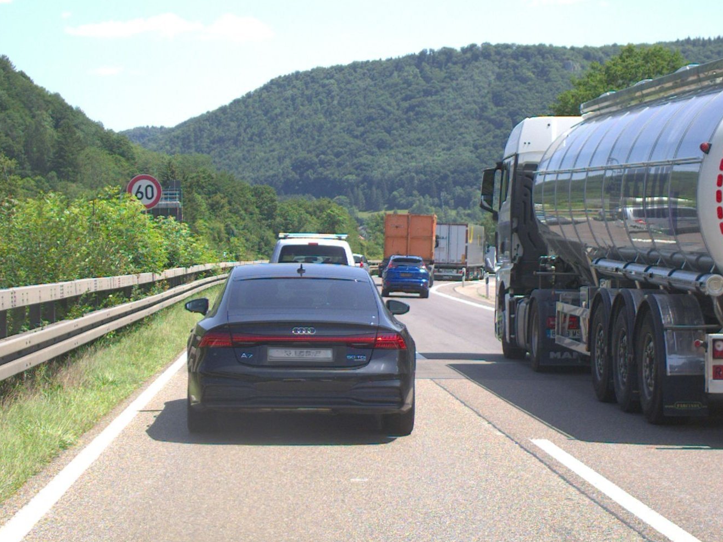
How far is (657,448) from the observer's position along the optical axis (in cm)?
1493

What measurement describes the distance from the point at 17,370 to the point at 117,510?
4370 millimetres

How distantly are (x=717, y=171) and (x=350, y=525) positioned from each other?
616cm

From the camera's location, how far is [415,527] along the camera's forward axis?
1037 centimetres

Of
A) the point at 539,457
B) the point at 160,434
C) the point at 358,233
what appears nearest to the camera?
the point at 539,457

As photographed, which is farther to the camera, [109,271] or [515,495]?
[109,271]

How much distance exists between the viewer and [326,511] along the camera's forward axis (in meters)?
11.0

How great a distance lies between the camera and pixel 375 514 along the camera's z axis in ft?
35.5

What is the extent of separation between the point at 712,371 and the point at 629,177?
4.41 meters

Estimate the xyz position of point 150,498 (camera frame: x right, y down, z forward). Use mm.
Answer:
(-1291, 1380, 11489)

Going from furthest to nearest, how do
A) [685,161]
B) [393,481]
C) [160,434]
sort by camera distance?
[685,161] > [160,434] > [393,481]

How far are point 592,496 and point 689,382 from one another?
455 centimetres

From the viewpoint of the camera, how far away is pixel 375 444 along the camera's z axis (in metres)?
14.8

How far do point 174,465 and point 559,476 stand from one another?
2672 mm

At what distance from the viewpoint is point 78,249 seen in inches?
890

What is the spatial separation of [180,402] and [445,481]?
6.49 m

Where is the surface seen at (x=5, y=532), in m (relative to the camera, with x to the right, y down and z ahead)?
(-1.89, 1.38, 9.96)

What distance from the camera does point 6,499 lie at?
440 inches

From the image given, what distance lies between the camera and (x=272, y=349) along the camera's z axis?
1449cm

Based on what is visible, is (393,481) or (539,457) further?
(539,457)

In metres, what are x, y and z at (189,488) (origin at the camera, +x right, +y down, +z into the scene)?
(-1.08, 1.36, 11.84)

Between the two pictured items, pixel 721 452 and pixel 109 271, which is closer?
pixel 721 452

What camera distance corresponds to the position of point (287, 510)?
1101cm
